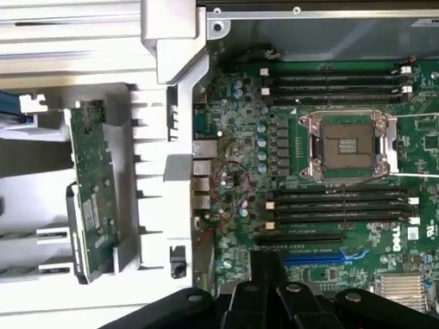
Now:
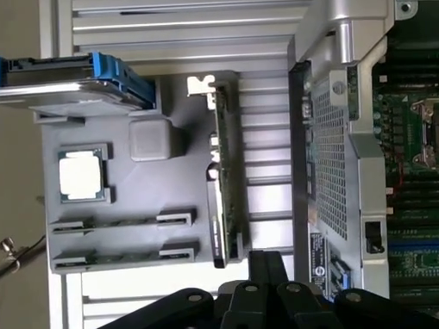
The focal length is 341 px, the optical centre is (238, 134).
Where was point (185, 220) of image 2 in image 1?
[65, 234]
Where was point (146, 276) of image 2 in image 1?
[34, 289]
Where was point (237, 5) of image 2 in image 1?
[130, 16]
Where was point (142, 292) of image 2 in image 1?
[31, 305]
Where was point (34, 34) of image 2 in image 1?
hidden
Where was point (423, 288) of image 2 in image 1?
hidden
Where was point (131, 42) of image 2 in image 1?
[23, 54]
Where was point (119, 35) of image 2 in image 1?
[11, 47]
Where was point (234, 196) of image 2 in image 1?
[116, 210]
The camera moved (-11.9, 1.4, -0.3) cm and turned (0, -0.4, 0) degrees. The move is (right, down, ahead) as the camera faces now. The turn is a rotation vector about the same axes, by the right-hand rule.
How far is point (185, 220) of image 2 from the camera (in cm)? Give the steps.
Same point in image 1: (65, 234)
Lens distortion: small
With the camera's turn undone = (65, 234) rotated by (0, 0.4, 0) degrees = (68, 234)
Disparity in x = 68 - 185 = -117 px
Pixels from centre = 68 - 238 = -170 px
Depth = (focal length * move right - pixels from centre * move ahead) / disparity = (341 * (-11.9) - (-170) * (-0.3)) / (-117) = (-4057.9 - 51) / (-117) = -4108.9 / (-117) = 35.1 cm
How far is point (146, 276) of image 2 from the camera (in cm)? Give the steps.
Same point in image 1: (34, 289)
Lens distortion: small
With the camera's turn undone = (34, 289) rotated by (0, 0.4, 0) degrees = (37, 288)
Disparity in x = 37 - 146 = -109 px
Pixels from centre = 37 - 238 = -201 px
Depth = (focal length * move right - pixels from centre * move ahead) / disparity = (341 * (-11.9) - (-201) * (-0.3)) / (-109) = (-4057.9 - 60.3) / (-109) = -4118.2 / (-109) = 37.8 cm
